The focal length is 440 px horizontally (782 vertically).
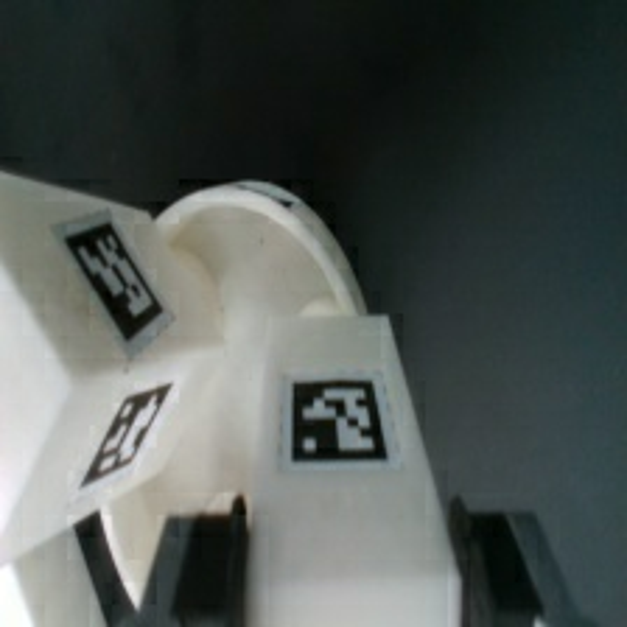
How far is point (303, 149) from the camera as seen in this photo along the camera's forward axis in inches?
6.55

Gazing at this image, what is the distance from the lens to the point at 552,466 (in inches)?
6.63

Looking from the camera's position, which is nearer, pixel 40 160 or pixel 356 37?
pixel 356 37

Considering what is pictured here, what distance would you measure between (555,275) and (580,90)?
0.037m

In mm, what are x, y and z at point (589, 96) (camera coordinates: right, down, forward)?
(93, -41, 152)

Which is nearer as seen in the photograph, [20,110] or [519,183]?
[519,183]

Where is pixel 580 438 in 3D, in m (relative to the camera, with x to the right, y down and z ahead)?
(0.098, 0.027, 0.166)

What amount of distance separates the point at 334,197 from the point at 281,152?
0.073ft

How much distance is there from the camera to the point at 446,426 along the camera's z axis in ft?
0.564

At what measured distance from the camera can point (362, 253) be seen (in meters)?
0.169

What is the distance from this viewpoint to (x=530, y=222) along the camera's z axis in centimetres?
16.0

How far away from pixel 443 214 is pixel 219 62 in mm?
89

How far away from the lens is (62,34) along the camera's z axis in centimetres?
17.4

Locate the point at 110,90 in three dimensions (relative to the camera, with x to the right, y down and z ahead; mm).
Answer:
(-81, -48, 174)

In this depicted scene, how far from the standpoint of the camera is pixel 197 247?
176 millimetres

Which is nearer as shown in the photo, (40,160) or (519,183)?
(519,183)

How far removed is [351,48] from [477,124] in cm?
4.7

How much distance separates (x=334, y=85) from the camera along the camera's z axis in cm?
16.2

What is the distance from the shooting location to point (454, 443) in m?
0.172
